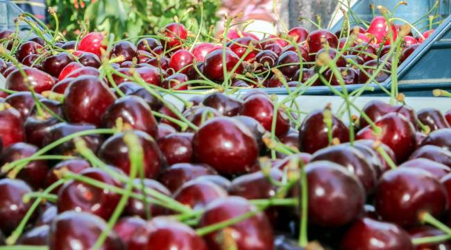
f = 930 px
A grasp on the cherry at column 409, row 196 requires a jaw opening of about 1.0 in.
